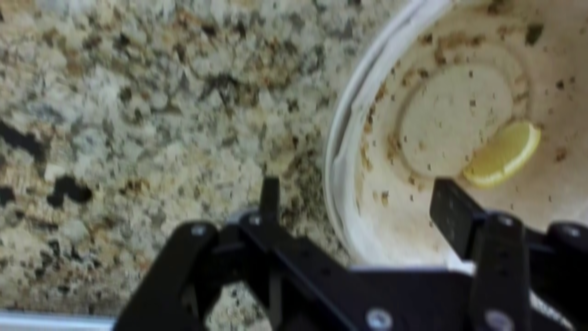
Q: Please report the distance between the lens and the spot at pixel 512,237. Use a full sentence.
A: The spot at pixel 512,237 sits 106mm from the camera.
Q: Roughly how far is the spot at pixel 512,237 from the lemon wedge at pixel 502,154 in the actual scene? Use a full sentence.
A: The vector from the spot at pixel 512,237 to the lemon wedge at pixel 502,154 has a length of 149mm.
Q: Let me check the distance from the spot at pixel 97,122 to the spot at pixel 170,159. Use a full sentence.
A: As the crow flies, the spot at pixel 97,122 to the spot at pixel 170,159 is 48mm.
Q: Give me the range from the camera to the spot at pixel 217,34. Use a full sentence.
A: The camera's distance to the spot at pixel 217,34 comes out to 196mm.
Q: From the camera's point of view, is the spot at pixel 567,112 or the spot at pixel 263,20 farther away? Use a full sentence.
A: Between the spot at pixel 263,20 and the spot at pixel 567,112, the more distant from the lens is the spot at pixel 567,112.
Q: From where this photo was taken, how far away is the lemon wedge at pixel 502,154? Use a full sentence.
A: From the lens, the lemon wedge at pixel 502,154 is about 232mm away.
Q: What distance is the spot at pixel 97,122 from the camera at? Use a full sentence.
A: The camera's distance to the spot at pixel 97,122 comes out to 208mm.
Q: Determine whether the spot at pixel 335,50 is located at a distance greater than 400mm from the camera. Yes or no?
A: No.
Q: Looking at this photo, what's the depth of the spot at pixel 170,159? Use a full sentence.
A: The spot at pixel 170,159 sits 224mm from the camera.
